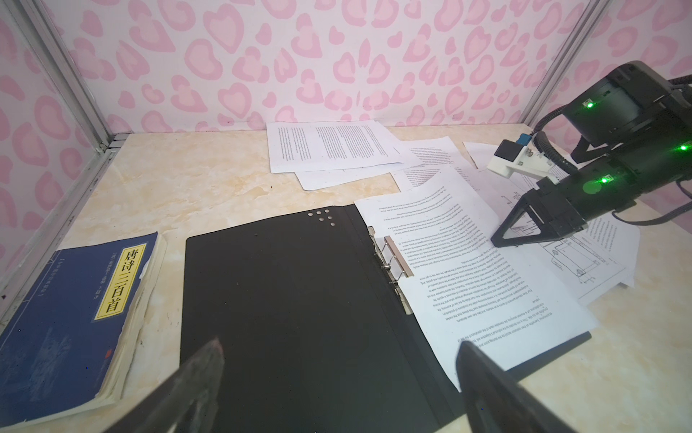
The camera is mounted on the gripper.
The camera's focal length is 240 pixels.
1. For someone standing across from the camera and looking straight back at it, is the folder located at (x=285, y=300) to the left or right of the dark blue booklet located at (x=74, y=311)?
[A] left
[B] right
[A]
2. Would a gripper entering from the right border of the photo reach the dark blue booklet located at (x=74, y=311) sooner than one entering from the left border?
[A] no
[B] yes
[A]
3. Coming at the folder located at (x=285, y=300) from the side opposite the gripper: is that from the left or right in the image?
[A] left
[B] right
[A]
